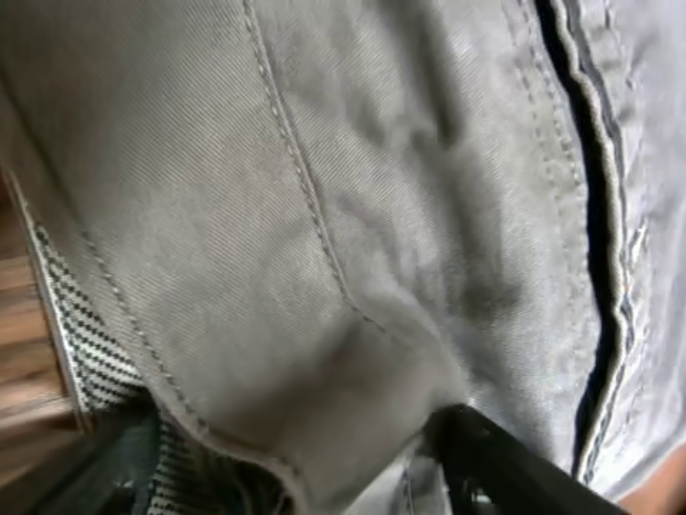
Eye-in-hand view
### how far away is the waistband cloth seen at (273, 215) from point (165, 479)
Report lengths in millimeters. A rough figure will do.
60 mm

### What's the straight distance from point (458, 309) over to point (502, 348) (millimeters)? A rough figure will do.
22 mm

### For this image, is the camera closer to the waistband cloth seen at (273, 215) or not, when compared with point (458, 309)?
Yes

### Now find how far point (509, 105) is from point (249, 136). Report lengths in millimeters. A rough figure will do.
74 mm

### I'd like the distance from the camera to point (509, 105). Report lengths in millimeters. A rough figure will do.
124 mm

### Is the gap between the camera and point (405, 349) smaller than 160 mm?
Yes

### Is point (502, 348) farther from the camera than point (256, 172), or is it the other way around?
Point (502, 348)

